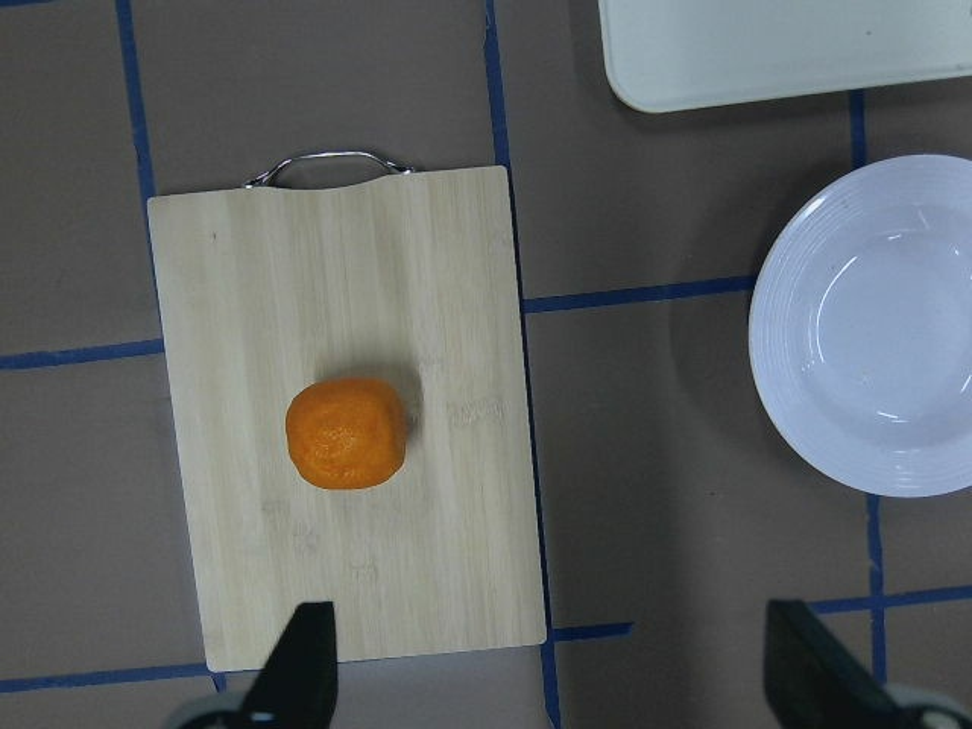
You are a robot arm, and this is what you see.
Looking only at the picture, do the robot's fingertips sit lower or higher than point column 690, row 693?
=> Higher
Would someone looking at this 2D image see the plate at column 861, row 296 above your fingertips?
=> Yes
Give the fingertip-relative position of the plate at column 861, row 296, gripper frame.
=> Right by 23.6 cm, up by 6.9 cm and forward by 32.7 cm
